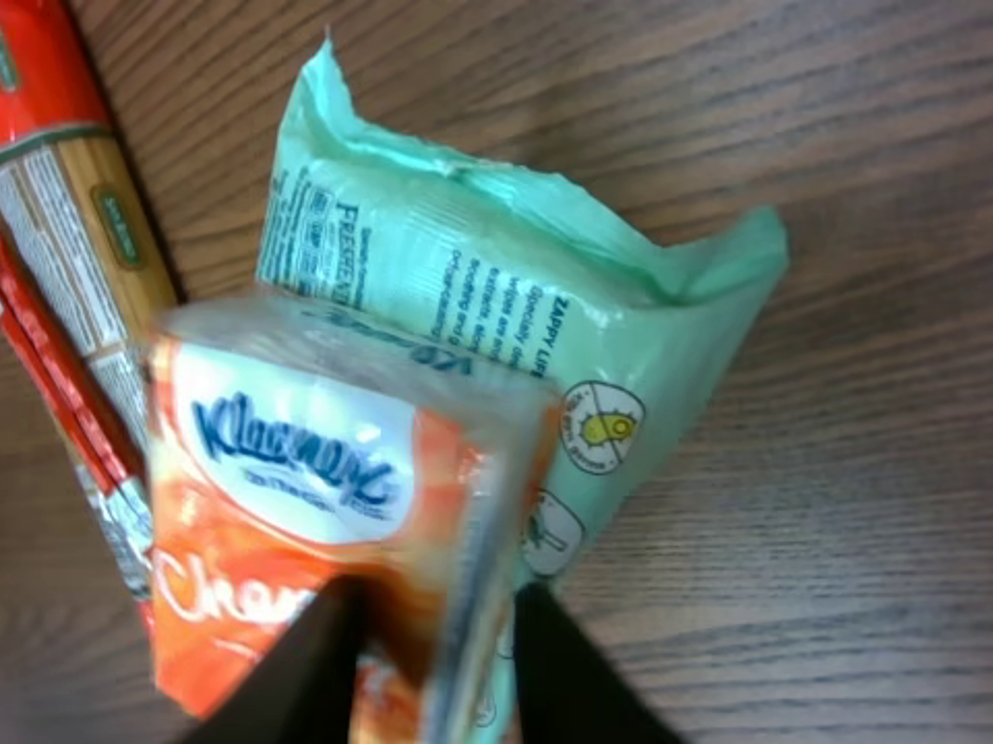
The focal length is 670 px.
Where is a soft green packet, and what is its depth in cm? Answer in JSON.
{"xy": [443, 238], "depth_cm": 8.9}
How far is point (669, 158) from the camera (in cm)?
17.6
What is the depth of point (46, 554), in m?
0.364
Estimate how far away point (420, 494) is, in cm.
7.8
